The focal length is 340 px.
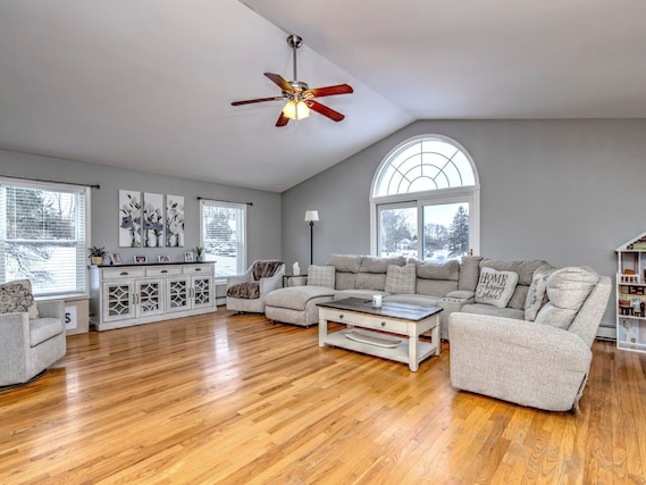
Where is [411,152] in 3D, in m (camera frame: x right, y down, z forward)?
(1.50, -1.51, 5.74)

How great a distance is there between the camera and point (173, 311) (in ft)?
17.7

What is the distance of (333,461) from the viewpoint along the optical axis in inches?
72.0

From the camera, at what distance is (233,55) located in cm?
344

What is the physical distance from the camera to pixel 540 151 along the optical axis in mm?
4410

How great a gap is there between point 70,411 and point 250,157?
4.13 m

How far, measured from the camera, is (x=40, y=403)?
259 cm

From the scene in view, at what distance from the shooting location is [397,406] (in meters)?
2.45

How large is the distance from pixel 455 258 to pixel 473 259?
645 mm

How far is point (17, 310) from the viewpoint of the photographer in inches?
125

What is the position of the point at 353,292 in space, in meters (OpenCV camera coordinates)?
(0.46, 0.73, 5.02)

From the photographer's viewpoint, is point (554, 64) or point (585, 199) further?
point (585, 199)

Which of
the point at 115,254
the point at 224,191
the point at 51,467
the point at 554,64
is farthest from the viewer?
the point at 224,191

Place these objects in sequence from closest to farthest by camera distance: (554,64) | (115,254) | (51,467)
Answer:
(51,467), (554,64), (115,254)

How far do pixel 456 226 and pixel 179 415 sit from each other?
4.40m

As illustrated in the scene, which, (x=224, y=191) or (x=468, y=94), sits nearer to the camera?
(x=468, y=94)

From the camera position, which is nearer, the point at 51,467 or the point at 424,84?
the point at 51,467

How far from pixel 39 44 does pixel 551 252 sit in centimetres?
578

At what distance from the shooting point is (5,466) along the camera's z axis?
6.08 ft

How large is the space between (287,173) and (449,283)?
3.62 meters

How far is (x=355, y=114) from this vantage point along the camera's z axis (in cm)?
489

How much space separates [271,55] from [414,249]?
3.61 metres

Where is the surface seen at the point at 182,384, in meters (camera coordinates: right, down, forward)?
(-1.16, 1.18, 2.87)
